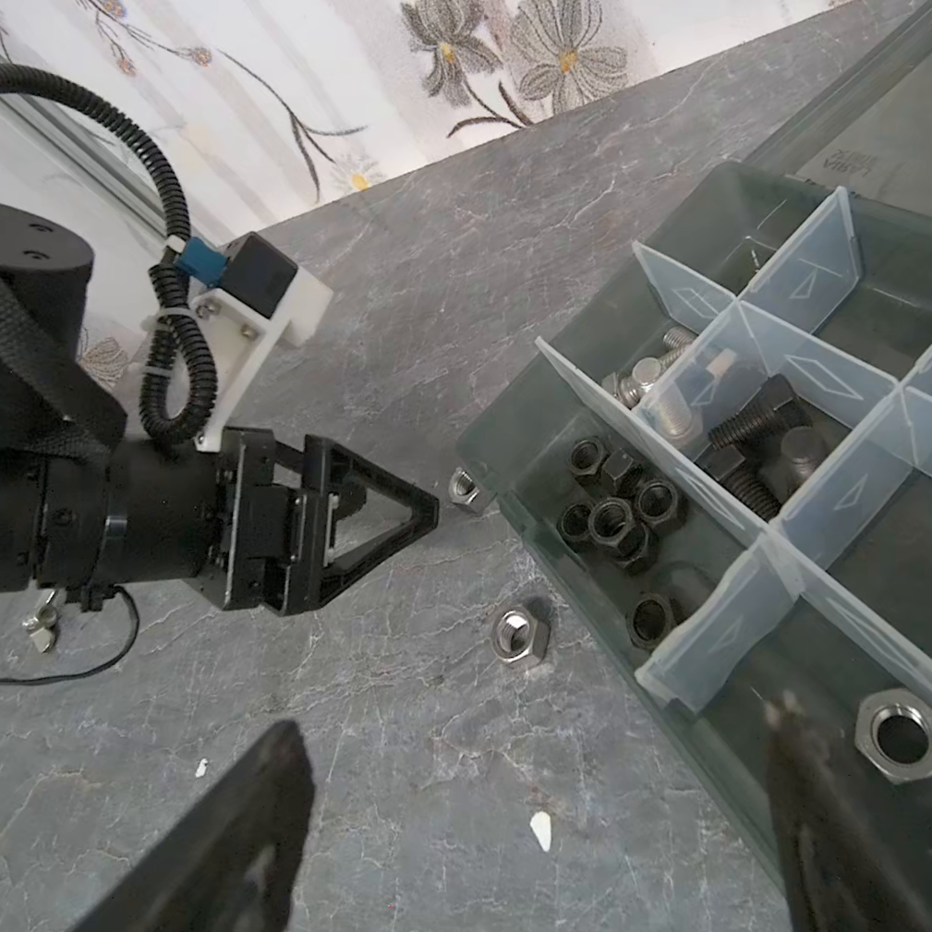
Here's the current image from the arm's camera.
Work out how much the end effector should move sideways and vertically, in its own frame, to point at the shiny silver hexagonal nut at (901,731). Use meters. right 0.118 m and down 0.090 m
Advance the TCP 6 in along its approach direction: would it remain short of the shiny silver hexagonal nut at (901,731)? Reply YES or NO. NO
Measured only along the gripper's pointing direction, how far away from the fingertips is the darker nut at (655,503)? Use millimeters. 171 mm
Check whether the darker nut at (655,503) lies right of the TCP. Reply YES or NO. YES
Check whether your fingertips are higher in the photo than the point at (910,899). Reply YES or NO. YES
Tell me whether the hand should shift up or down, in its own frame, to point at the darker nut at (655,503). down
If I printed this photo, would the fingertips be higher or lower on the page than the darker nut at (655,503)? lower
